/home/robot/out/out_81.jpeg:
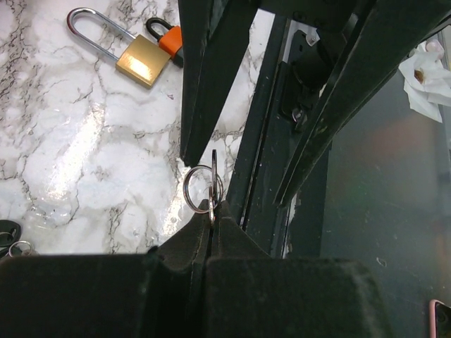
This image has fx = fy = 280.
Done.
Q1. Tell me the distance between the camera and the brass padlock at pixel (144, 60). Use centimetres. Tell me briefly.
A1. Around 32.6 centimetres.

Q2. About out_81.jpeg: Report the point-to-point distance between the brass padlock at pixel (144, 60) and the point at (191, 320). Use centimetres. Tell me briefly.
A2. Close to 32.4 centimetres.

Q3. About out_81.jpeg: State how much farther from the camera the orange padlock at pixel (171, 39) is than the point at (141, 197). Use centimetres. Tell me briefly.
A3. The orange padlock at pixel (171, 39) sits 5.5 centimetres further back.

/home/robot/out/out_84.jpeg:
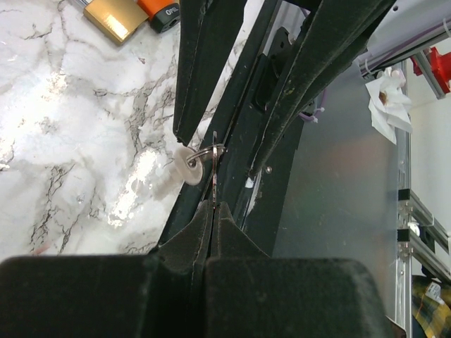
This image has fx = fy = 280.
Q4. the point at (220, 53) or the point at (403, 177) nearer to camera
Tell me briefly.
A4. Pretty sure it's the point at (220, 53).

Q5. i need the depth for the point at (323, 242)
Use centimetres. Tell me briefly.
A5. Approximately 45.8 centimetres.

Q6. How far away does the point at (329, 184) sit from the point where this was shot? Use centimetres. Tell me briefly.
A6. It's 50.5 centimetres away.

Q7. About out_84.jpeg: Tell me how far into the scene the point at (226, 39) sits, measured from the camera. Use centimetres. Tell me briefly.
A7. It's roughly 10.5 centimetres from the lens.

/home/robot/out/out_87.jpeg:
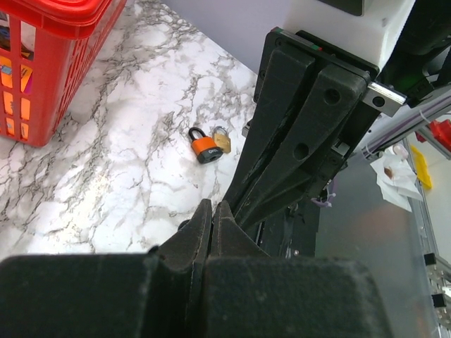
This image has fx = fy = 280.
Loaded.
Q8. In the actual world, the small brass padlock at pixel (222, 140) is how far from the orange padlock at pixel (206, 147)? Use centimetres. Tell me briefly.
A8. Around 5.6 centimetres, point to point.

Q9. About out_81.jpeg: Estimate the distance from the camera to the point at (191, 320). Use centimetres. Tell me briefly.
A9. The depth is 6.2 centimetres.

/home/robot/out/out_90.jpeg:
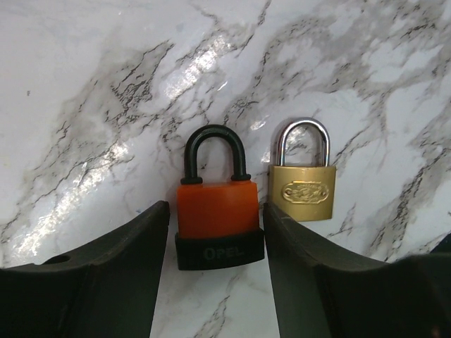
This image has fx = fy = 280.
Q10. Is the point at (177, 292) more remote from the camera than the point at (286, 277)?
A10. Yes.

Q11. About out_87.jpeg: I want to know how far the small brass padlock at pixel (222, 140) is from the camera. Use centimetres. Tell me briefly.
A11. The depth is 53.3 centimetres.

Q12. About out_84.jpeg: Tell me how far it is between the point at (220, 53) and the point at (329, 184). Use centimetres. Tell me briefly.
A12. roughly 44.6 centimetres

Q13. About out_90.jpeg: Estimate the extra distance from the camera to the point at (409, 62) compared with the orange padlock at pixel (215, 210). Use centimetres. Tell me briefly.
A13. 2.5 centimetres farther.

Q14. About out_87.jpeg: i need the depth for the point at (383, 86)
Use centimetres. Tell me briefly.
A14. It's roughly 13.9 centimetres from the lens.

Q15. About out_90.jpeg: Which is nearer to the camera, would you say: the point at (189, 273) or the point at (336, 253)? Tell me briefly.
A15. The point at (336, 253) is closer.

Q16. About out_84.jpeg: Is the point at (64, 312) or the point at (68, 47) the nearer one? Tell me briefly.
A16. The point at (64, 312), I think.

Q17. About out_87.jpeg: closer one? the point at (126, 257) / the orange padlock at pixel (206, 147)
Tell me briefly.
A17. The point at (126, 257) is closer.

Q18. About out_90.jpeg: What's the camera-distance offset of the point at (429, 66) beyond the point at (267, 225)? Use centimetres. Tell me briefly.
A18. The point at (429, 66) is farther by 3.1 centimetres.

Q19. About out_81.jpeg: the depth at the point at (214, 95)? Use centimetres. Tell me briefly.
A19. Around 10.4 centimetres.

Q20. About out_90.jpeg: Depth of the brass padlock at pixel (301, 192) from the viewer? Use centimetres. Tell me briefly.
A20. Depth: 15.4 centimetres.

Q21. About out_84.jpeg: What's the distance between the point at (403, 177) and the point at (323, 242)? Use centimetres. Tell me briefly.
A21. roughly 44.7 centimetres

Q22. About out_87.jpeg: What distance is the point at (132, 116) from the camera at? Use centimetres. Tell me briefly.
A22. Approximately 46.3 centimetres.

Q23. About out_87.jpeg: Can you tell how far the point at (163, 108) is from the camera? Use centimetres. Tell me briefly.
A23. Somewhere near 50.5 centimetres.

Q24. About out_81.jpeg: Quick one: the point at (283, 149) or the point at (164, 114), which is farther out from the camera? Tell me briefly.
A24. The point at (283, 149) is the farther one.

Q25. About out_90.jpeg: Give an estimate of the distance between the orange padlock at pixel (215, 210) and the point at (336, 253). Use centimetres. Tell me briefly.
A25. I get 7.0 centimetres.

